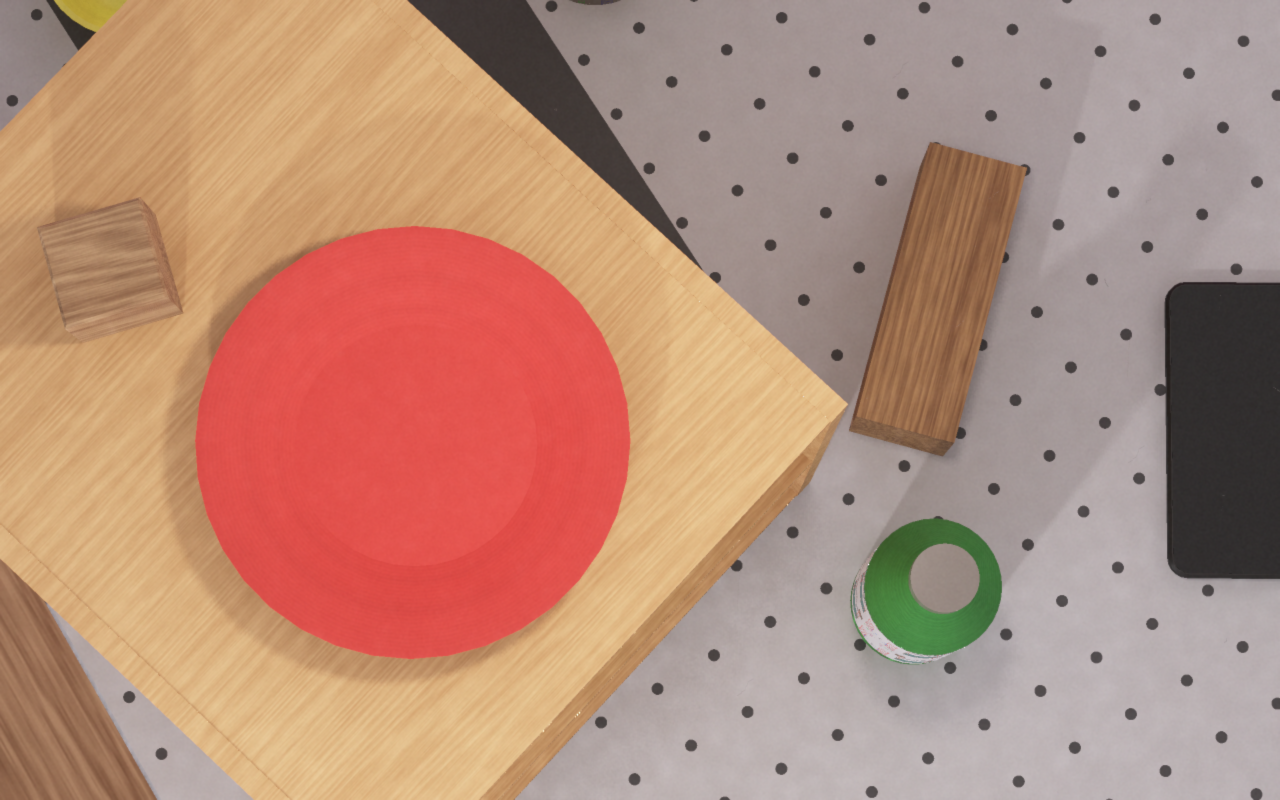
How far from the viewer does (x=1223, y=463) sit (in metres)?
1.57

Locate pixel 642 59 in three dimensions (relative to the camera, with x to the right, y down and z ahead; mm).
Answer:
(1, -171, 1610)

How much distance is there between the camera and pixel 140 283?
4.028ft

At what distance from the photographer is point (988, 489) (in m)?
1.58

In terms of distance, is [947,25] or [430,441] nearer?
[430,441]

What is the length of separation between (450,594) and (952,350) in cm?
37.3

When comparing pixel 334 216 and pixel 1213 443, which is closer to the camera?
pixel 334 216

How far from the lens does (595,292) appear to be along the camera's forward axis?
1.27 meters

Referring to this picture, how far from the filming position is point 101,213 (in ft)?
4.04

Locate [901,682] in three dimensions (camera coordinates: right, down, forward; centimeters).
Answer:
(12.8, 13.8, 157.1)

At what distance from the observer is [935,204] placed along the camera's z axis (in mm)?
1535

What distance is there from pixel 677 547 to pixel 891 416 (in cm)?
29.2

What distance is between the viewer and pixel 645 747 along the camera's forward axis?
156.8cm

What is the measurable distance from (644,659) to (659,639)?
0.051ft

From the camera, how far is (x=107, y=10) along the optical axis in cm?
160.6

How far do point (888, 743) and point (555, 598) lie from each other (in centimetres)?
37.9
